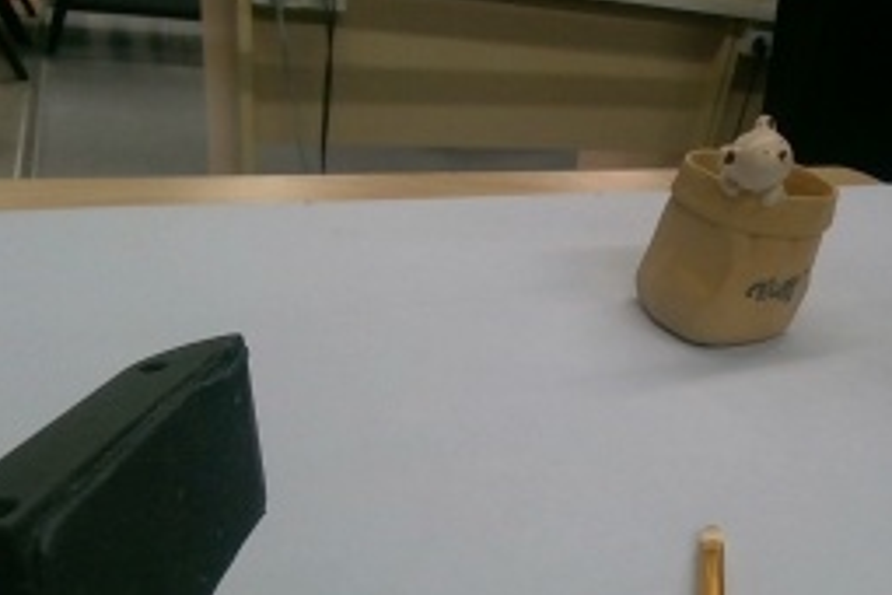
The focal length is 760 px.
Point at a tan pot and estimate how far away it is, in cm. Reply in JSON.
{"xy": [732, 246], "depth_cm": 34.0}
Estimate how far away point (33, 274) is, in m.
0.322
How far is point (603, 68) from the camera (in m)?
1.800
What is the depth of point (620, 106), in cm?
188.1
